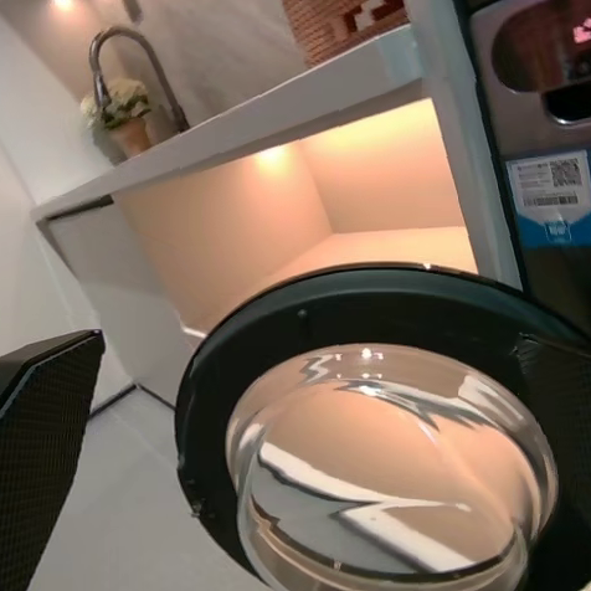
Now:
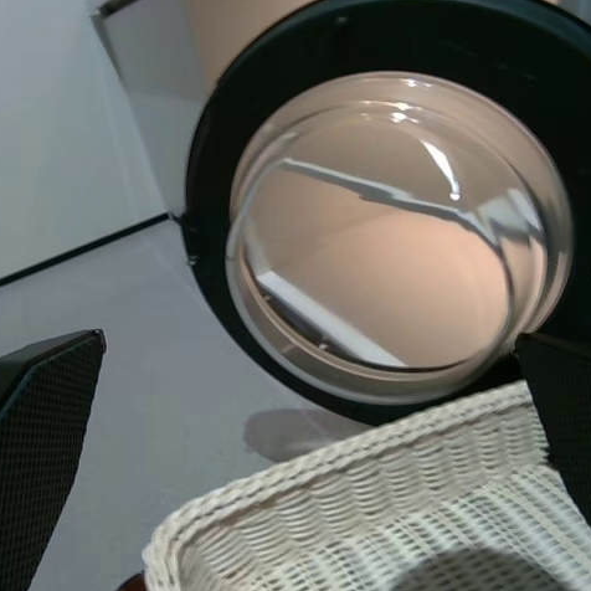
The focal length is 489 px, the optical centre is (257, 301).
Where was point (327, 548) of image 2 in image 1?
out of view
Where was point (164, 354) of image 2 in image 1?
[162, 554]
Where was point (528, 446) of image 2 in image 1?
out of view
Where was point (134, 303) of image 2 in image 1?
[118, 496]
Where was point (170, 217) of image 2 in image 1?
[138, 388]
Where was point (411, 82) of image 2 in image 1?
[373, 352]
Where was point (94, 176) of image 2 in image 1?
hidden
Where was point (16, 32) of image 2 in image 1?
out of view
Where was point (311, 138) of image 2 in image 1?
[295, 409]
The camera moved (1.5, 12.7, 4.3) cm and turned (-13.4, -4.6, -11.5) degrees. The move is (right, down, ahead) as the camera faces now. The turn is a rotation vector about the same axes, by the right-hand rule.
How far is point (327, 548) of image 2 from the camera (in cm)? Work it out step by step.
Match in image 1: out of view, so can't triangulate
Depth ≈ 30.6 cm
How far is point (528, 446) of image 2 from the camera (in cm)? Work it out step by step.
Match in image 1: out of view, so can't triangulate
Depth ≈ 34.4 cm
